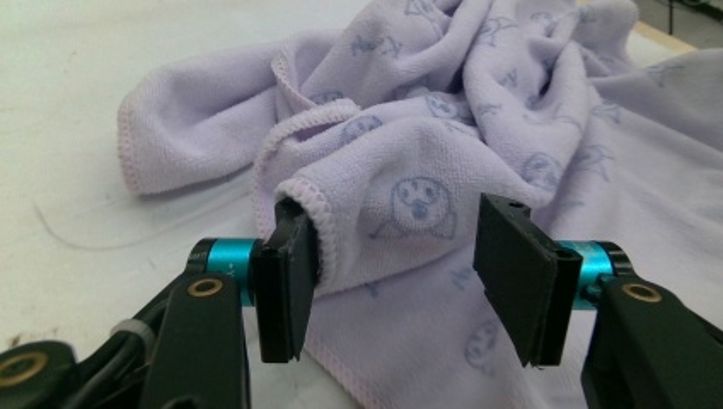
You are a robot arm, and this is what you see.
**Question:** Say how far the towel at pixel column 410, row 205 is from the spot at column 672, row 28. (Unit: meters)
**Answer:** 2.865 meters

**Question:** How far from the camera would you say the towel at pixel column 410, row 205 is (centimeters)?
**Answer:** 10.5 centimeters

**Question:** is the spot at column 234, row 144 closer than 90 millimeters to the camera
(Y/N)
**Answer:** N

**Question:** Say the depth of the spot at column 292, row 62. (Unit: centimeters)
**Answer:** 16.7 centimeters

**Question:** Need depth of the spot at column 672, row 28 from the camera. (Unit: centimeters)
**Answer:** 211.4 centimeters

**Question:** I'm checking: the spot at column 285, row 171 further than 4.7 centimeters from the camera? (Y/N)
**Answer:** Y

